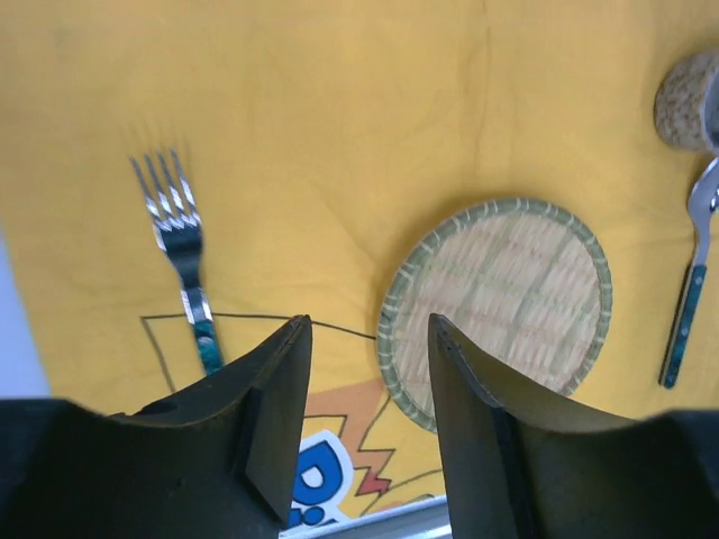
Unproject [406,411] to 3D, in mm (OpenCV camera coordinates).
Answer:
(28, 96, 298)

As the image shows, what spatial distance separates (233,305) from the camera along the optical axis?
0.883 ft

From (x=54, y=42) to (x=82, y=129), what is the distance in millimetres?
41

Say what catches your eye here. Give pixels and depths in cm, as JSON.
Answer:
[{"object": "fork", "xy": [180, 240], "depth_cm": 25.0}, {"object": "plate", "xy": [494, 309], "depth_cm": 31.4}]

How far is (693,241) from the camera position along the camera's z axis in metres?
0.35

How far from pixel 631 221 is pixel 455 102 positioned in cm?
17.1

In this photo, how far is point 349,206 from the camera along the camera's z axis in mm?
270

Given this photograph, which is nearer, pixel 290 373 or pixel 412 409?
pixel 290 373

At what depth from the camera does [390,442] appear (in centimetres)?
33.0

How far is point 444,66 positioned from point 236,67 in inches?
4.73

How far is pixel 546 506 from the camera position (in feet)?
0.18

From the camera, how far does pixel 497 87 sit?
0.894ft

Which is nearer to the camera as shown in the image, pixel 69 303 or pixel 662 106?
pixel 69 303

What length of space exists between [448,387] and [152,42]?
223 millimetres

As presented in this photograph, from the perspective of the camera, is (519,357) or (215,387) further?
(519,357)

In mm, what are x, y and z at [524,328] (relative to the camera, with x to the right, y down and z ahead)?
(117, 43, 324)

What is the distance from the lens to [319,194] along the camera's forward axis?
26.3 cm

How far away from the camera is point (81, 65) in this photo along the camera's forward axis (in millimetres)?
216
